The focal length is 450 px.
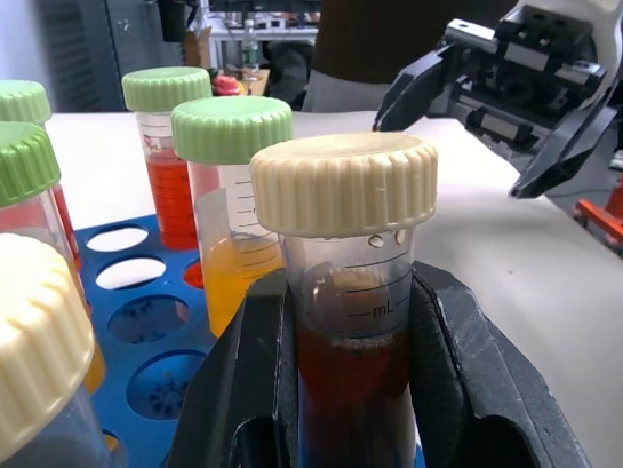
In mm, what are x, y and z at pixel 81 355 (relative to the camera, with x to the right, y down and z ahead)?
(-31, 17, 61)

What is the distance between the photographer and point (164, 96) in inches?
7.02

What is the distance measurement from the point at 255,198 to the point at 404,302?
3.1 cm

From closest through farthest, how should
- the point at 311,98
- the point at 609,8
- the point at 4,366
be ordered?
the point at 4,366
the point at 609,8
the point at 311,98

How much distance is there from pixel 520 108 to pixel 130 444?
0.225m

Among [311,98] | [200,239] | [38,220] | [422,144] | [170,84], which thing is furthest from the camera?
[311,98]

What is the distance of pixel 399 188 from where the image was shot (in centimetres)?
6.8

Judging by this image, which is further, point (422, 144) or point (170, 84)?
point (170, 84)

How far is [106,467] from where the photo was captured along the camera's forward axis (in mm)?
72

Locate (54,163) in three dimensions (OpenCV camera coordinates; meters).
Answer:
(-0.065, -0.018, 0.114)

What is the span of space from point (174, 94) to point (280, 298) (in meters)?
0.131

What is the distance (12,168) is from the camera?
0.101 meters

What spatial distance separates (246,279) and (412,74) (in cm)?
12.8

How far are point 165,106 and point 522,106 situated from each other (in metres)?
0.173

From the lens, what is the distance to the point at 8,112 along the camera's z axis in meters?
0.156

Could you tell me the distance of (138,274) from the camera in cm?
19.8

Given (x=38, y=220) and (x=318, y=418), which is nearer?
(x=318, y=418)

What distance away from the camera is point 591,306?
0.246 meters

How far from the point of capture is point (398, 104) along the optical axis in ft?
0.669

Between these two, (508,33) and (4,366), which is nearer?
(4,366)

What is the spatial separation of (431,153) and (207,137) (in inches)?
2.66

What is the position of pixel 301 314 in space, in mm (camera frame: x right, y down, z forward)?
(-2, 14, 81)

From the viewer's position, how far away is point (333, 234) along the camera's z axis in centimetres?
6.9
